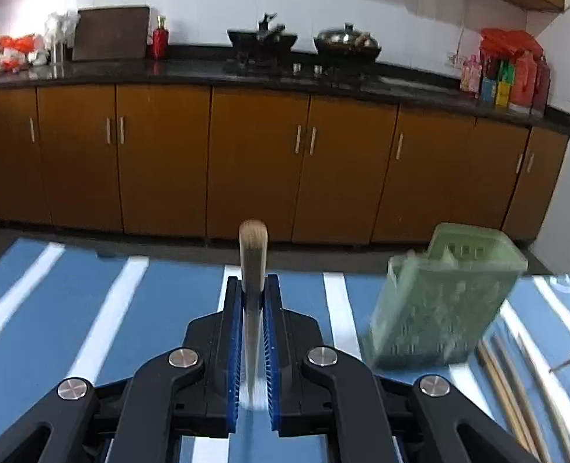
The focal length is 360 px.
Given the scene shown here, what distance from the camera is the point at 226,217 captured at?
1.541m

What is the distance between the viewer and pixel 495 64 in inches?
67.65

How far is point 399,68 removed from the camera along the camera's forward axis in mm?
1808

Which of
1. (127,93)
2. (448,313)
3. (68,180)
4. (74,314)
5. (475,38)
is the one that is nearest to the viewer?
(448,313)

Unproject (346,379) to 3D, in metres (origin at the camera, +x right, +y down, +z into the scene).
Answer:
(0.014, 0.033, 0.074)

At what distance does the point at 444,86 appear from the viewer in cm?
187.1

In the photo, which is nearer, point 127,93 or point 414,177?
point 127,93

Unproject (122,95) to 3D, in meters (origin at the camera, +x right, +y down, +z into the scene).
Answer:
(-0.619, -0.516, 1.213)

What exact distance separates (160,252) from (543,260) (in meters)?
2.149

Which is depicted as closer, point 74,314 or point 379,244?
point 74,314

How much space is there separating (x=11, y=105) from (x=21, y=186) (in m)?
0.391

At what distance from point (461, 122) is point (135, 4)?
5.645 ft

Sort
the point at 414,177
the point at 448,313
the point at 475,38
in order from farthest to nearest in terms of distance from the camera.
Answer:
the point at 475,38, the point at 414,177, the point at 448,313

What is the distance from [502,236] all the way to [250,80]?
45.15 inches

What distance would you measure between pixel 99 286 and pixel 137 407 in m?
0.392

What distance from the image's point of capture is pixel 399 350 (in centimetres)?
34.3

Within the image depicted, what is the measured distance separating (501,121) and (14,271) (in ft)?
6.081

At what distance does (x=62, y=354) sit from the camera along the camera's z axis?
30.0cm

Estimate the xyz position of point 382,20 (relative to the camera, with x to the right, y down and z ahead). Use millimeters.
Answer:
(561, -1128, 1676)

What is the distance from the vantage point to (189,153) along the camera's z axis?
137.2cm

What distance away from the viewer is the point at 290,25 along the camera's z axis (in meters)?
1.648

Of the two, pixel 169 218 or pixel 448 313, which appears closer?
pixel 448 313

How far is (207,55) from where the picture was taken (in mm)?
1654
